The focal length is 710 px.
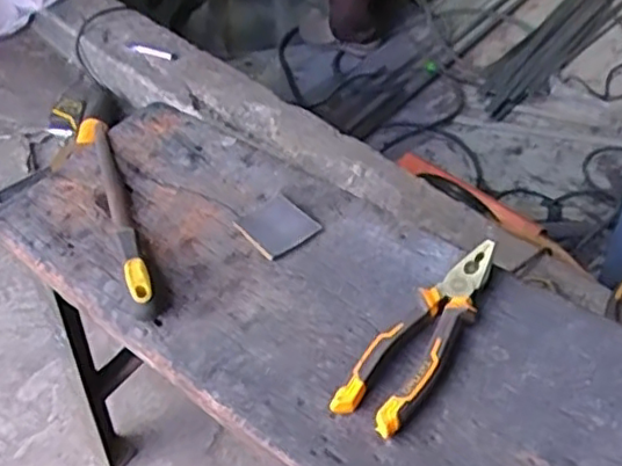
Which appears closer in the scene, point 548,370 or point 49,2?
point 548,370

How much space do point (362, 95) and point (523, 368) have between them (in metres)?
1.378

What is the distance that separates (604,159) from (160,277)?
129.9 cm

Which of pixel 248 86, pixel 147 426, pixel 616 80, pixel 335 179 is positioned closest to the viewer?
pixel 147 426

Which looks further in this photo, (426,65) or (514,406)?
(426,65)

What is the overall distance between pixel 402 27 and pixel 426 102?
32.3 cm

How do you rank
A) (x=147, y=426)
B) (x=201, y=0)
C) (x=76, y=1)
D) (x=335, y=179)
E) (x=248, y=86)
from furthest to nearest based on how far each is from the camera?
(x=201, y=0) → (x=76, y=1) → (x=248, y=86) → (x=335, y=179) → (x=147, y=426)

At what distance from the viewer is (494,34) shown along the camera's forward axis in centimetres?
198.8

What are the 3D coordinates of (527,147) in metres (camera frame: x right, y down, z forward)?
(0.508, -0.200, 1.697)

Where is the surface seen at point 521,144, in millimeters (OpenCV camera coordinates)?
(497, -210, 1708)

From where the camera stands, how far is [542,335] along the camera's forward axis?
569 mm

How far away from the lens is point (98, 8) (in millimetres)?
1553

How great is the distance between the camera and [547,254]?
101.2cm

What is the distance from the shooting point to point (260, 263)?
0.648m

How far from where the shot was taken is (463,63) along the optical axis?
1.908 meters

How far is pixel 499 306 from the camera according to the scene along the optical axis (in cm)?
58.8

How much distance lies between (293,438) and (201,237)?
231 millimetres

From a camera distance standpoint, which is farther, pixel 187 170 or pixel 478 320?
pixel 187 170

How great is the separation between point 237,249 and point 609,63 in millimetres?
1520

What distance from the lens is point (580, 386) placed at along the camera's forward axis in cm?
53.8

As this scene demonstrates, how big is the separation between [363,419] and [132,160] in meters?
0.392

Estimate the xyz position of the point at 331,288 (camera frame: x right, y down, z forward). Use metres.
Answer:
(0.018, 0.048, 0.623)

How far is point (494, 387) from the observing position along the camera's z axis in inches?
21.45
